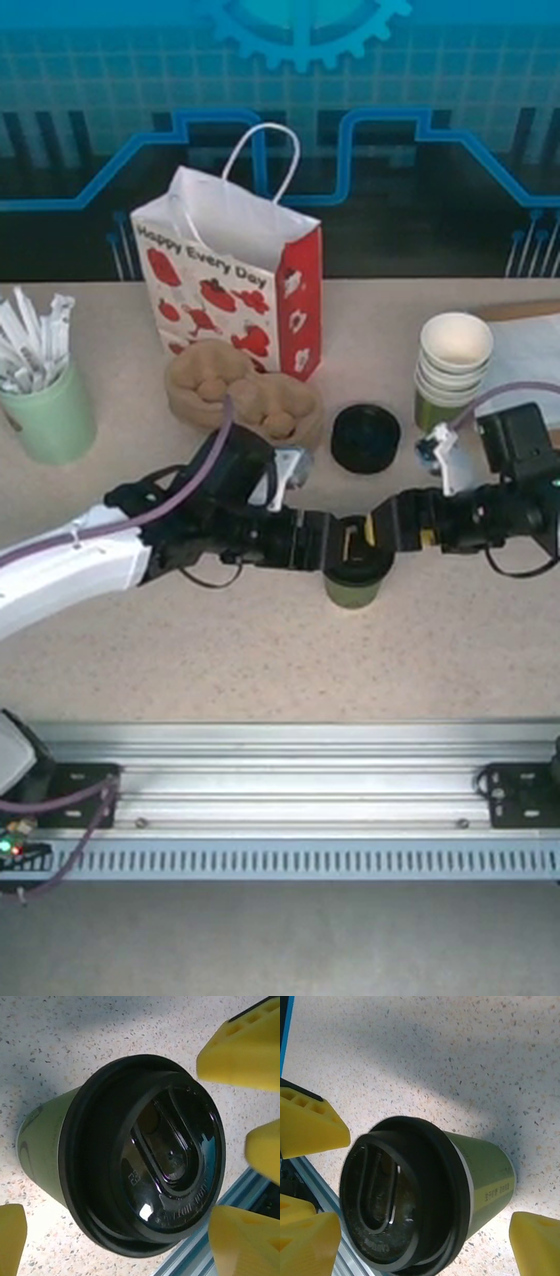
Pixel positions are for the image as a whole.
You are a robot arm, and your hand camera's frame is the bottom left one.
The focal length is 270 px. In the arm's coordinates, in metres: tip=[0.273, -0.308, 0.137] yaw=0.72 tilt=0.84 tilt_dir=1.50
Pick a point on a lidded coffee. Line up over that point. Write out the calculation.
Lidded coffee: pixel (145, 1164)
Spot straight below the gripper: (90, 1208)
Error right in the image ≈ 0.017 m
Error up in the image ≈ 0.017 m
Image right, in the arm's axes = (cos(yaw), sin(yaw)) = (cos(0.72), sin(0.72)) = (0.752, 0.659)
Image up, in the arm's axes = (-sin(yaw), cos(yaw)) = (-0.659, 0.752)
Move = error right · image right + error up · image up = 0.017 · (0.752, 0.659) + 0.017 · (-0.659, 0.752) = (0.002, 0.024) m
Goal = tip + move = (0.273, -0.308) + (0.002, 0.024) = (0.275, -0.284) m
Length of the move = √(0.002² + 0.024²) = 0.024 m
Already lined up (within 0.02 m)? 0.024 ≥ 0.02, so no
